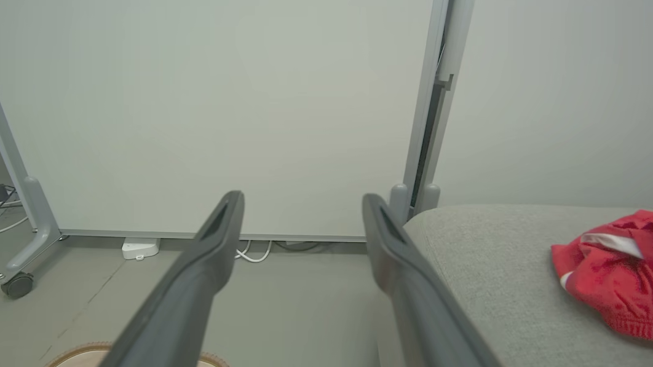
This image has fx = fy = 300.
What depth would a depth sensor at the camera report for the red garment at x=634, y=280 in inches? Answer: 9.9 inches
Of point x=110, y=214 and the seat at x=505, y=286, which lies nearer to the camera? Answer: the seat at x=505, y=286
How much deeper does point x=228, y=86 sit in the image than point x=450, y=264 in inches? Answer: 10.8 inches
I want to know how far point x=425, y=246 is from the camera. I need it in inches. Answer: 15.8 inches
